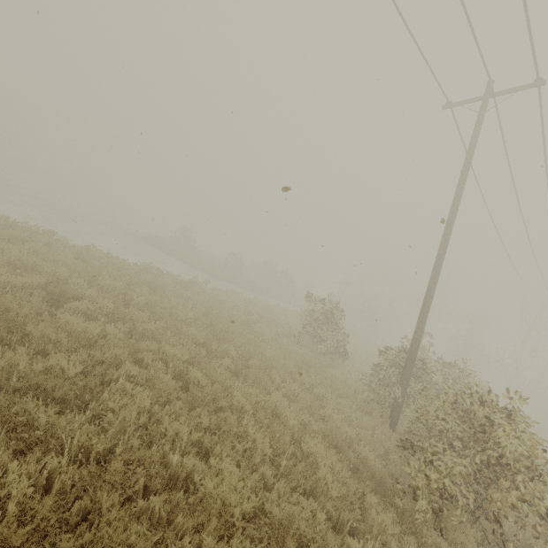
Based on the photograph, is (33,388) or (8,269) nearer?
(33,388)

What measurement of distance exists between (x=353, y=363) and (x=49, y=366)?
13.2 metres

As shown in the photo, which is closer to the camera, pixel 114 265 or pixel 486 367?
pixel 114 265

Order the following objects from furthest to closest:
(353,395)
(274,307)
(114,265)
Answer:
(274,307) → (114,265) → (353,395)

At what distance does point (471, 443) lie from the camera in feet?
17.3

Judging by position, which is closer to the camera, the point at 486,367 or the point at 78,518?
the point at 78,518

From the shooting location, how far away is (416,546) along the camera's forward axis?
4.43m

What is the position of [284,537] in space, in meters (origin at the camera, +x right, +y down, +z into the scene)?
(0.14, 3.34, 3.59)

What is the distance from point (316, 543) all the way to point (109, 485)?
274 cm

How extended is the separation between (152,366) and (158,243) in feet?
75.2

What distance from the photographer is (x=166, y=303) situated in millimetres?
10438

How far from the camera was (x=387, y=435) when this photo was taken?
8.21 m

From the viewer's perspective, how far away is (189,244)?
103 ft

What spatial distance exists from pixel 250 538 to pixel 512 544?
4618 millimetres

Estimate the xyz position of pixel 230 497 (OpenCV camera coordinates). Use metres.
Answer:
(-0.57, 2.95, 3.73)

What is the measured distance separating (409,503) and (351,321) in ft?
98.1

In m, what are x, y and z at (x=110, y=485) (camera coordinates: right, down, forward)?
(-1.87, 2.42, 3.26)

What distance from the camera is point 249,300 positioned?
16904 millimetres

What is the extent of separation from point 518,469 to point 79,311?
976cm

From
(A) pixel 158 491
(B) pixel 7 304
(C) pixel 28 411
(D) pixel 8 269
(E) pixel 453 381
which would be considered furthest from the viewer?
(E) pixel 453 381

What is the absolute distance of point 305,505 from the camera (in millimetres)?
4216

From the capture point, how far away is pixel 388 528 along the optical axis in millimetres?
4429
